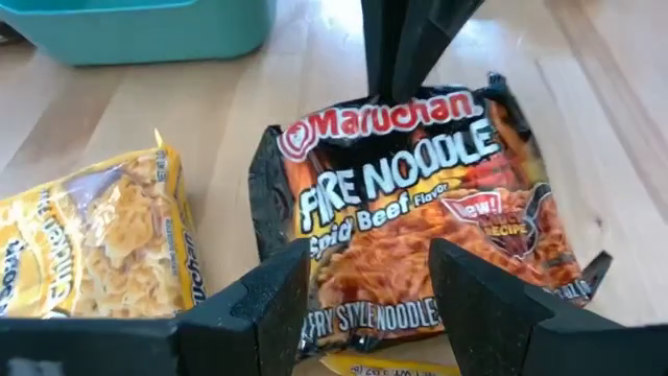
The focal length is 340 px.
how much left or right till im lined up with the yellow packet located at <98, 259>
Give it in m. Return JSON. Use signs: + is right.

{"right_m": -0.109}

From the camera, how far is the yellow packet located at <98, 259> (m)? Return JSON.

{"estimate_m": 0.139}

